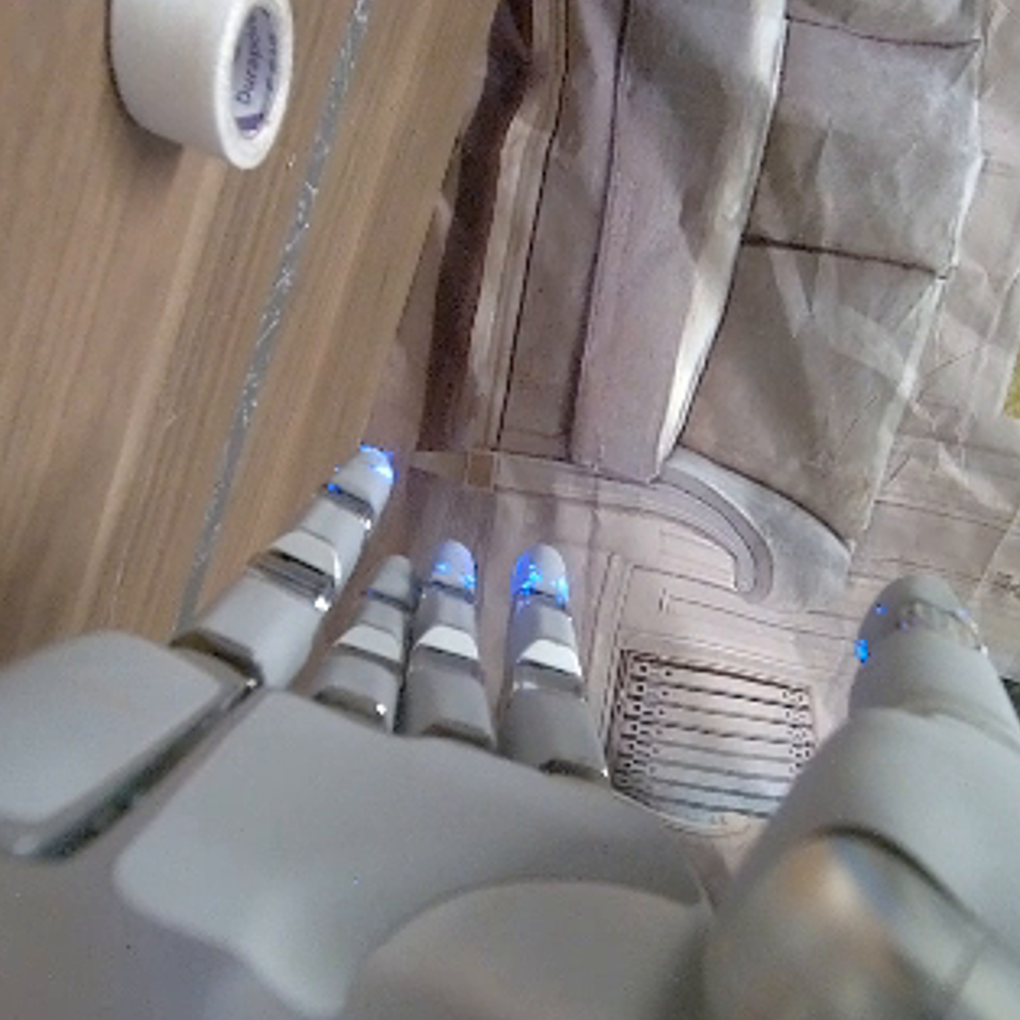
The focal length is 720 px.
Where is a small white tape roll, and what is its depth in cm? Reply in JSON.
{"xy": [203, 17], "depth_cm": 15.8}
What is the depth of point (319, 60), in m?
0.27
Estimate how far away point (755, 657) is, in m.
0.57
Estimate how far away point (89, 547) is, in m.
0.22
